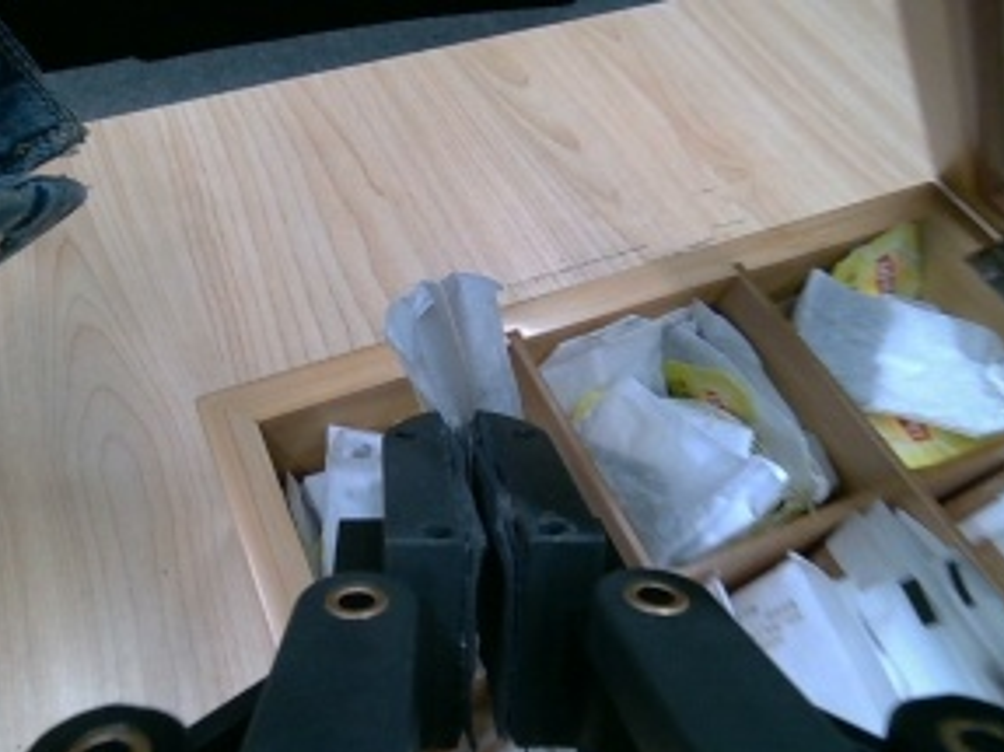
How wide does the hand have to open to take the white tea bag? Tell me briefly. Somewhere near 0.014m.
Please tell me how long the white tea bag is. Answer in a sentence. I'd say 0.021m.
